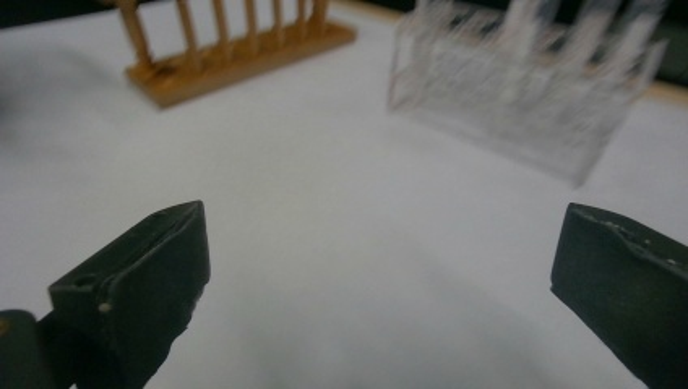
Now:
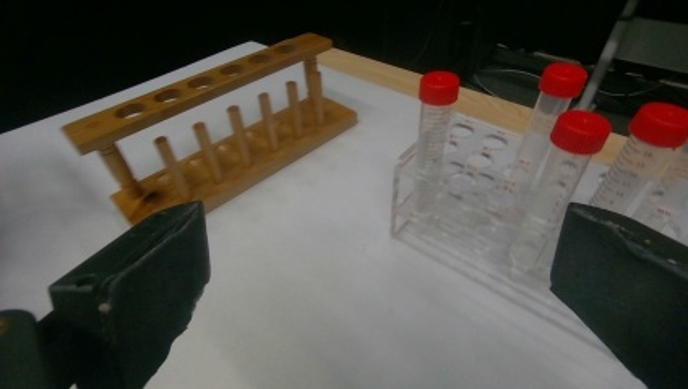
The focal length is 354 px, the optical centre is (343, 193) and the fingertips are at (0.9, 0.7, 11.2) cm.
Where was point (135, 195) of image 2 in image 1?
[149, 67]
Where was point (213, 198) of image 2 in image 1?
[221, 76]
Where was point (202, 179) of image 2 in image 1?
[214, 62]
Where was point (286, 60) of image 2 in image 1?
out of view
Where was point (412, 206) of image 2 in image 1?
[412, 76]
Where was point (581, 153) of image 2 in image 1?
out of view
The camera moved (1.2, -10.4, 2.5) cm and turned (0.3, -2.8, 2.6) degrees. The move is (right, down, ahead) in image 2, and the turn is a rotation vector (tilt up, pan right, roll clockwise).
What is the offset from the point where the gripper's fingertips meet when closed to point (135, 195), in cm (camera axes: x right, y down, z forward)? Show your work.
Match in image 1: (149, 67)
Lens distortion: small
With the camera's turn undone = (149, 67) rotated by (-0.3, 2.8, -2.6) degrees = (166, 81)
Parallax in y = 81 - 195 = -114 px
Pixels from centre = 81 - 193 = -112 px
Depth = (focal length * move down - pixels from centre * move ahead) / parallax = (354 * (-10.4) - (-112) * 2.5) / (-114) = (-3681.6 - (-280)) / (-114) = -3401.6 / (-114) = 29.8 cm
Right of the camera ≈ -17.7 cm
Down from the camera ≈ 0.1 cm
From the fingertips = (right, down, depth) - fingertips = (-17.7, 0.1, 29.8) - (0.9, 0.7, 11.2) = (-18.6, -0.6, 18.6) cm
Between the fingers? no
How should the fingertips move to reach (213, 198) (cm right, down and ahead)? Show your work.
Match in image 1: (221, 76)
Lens distortion: small
With the camera's turn undone = (221, 76) rotated by (-0.3, 2.8, -2.6) degrees = (235, 85)
Parallax in y = 85 - 198 = -113 px
Pixels from centre = 85 - 193 = -108 px
Depth = (focal length * move down - pixels from centre * move ahead) / parallax = (354 * (-10.4) - (-108) * 2.5) / (-113) = (-3681.6 - (-270)) / (-113) = -3411.6 / (-113) = 30.2 cm
Right of the camera = (x - centre x) * depth / focal length = (213 - 343) * 30.2 / 354 = -11.1 cm
Down from the camera = (y - centre y) * depth / focal length = (198 - 193) * 30.2 / 354 = 0.4 cm
From the fingertips = (right, down, depth) - fingertips = (-11.1, 0.4, 30.2) - (0.9, 0.7, 11.2) = (-12.0, -0.3, 19.0) cm
Between the fingers? no
